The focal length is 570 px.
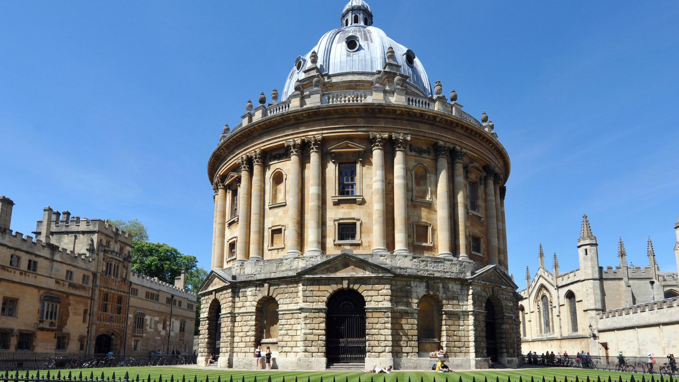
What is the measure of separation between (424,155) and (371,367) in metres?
13.9

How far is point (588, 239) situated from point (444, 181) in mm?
33243

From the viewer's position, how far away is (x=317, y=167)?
3565 centimetres

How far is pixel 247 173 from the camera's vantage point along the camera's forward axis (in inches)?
1552

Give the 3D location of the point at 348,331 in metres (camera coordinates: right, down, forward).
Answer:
(0.52, 7.84, 32.06)

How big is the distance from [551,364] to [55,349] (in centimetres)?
3944

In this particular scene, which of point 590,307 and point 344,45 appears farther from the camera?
point 590,307

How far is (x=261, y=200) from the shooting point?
3787cm

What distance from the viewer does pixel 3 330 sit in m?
42.0

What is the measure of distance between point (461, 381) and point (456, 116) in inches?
1207

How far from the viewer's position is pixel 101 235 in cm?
5440

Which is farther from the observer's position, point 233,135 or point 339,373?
point 233,135

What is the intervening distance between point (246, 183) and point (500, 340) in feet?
64.5

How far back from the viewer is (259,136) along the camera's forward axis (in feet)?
127

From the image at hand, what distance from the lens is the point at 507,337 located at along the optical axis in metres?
35.9

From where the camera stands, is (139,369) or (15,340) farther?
(15,340)

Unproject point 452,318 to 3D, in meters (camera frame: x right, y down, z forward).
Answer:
(6.52, 7.40, 32.91)

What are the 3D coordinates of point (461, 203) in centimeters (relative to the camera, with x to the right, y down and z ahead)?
(792, 80, 3676)

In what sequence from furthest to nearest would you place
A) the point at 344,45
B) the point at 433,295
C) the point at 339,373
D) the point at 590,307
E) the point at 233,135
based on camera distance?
the point at 590,307 → the point at 344,45 → the point at 233,135 → the point at 433,295 → the point at 339,373

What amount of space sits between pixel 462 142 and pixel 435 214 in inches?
217

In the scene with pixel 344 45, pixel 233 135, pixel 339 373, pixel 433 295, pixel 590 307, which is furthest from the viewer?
pixel 590 307

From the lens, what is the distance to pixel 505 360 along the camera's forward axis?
3568 cm

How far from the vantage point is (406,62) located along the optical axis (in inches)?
1882
